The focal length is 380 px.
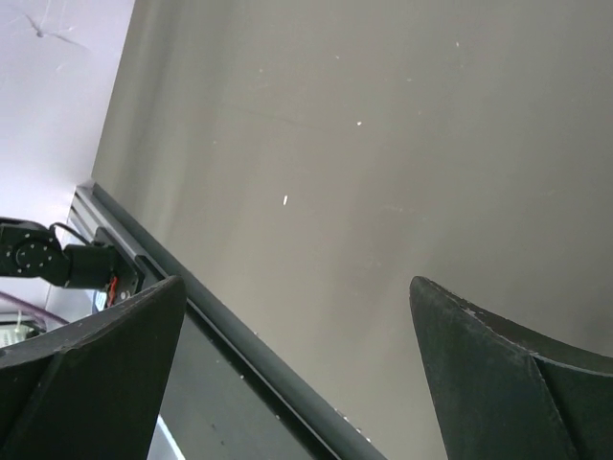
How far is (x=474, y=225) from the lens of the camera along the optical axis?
212mm

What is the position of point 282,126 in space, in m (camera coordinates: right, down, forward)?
(-0.022, -0.097, 0.338)

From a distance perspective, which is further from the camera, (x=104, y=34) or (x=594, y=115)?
(x=104, y=34)

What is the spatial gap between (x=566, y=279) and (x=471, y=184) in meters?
0.069

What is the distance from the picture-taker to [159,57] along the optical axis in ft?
1.820

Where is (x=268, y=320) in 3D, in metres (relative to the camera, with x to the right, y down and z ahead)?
(-0.032, 0.074, 0.320)

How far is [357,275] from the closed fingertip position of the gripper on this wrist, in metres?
0.120

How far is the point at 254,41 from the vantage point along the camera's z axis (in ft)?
1.269

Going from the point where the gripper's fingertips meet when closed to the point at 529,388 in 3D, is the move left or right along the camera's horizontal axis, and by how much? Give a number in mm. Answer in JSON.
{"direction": "right", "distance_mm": 47}

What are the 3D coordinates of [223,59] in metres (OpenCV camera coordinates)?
(-0.094, -0.198, 0.425)

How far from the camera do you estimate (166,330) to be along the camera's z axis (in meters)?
0.128

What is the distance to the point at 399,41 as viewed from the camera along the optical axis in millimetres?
262

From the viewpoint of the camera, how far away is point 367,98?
0.276 metres

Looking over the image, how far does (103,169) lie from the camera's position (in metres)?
0.671

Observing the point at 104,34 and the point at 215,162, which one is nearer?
the point at 215,162

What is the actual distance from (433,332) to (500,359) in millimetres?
41

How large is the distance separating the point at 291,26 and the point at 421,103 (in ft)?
0.570

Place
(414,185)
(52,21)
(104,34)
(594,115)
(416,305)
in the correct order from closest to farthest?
(416,305)
(594,115)
(414,185)
(52,21)
(104,34)

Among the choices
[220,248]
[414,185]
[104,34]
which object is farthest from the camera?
[104,34]

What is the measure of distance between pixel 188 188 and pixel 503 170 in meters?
0.345

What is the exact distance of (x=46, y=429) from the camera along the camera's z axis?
0.069 meters

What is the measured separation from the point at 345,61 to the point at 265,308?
0.696 feet

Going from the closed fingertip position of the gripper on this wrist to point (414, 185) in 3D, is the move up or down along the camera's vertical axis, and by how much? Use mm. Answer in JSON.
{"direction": "up", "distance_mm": 51}

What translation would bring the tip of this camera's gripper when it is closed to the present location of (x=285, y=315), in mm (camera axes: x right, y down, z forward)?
(-13, 47, 157)

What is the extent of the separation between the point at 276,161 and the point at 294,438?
22.7 cm

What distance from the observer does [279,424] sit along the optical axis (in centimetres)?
29.1

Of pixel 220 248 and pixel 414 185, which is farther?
pixel 220 248
